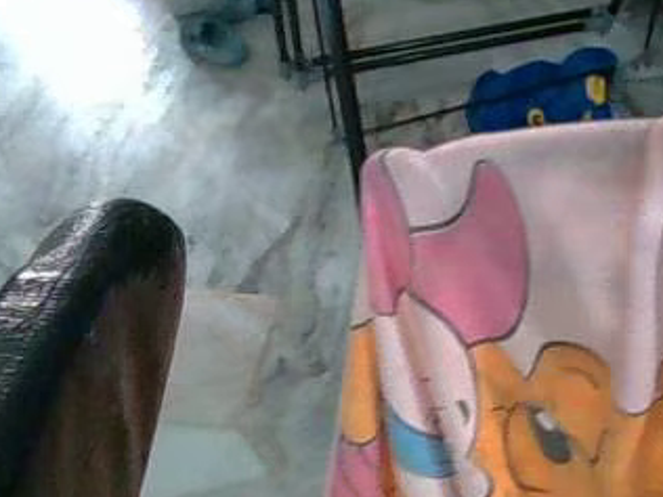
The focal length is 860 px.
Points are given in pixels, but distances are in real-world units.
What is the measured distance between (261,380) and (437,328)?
0.727 meters

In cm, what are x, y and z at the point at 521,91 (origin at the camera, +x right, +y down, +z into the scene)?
(29.3, -24.2, 128.7)

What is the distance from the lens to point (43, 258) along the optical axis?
0.270ft

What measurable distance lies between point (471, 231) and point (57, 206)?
1.092m

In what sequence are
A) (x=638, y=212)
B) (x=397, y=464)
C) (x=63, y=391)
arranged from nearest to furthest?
1. (x=63, y=391)
2. (x=638, y=212)
3. (x=397, y=464)

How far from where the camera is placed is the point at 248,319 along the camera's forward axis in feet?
3.607

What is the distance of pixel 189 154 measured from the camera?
1.332 m

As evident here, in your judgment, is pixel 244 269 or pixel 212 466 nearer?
pixel 212 466

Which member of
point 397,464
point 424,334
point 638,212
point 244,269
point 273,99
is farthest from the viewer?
point 273,99

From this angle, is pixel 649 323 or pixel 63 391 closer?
pixel 63 391

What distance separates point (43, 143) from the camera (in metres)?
1.388

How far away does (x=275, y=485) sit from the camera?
94.2cm

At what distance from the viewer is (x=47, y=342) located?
6.9 cm

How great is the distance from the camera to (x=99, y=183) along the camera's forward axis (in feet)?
4.291

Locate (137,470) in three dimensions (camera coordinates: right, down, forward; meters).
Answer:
(-0.020, 0.023, 0.090)

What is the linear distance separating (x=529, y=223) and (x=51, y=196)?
1138 millimetres

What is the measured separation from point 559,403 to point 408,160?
10.7 cm

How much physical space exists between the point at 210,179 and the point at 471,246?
102.6 cm

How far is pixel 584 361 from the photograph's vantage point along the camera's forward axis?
29.1 centimetres

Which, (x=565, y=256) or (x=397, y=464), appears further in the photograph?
(x=397, y=464)

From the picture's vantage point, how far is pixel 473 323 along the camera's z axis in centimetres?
31.8

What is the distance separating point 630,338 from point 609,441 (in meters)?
0.055

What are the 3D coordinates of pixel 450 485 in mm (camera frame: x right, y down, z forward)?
(54, 106, 387)
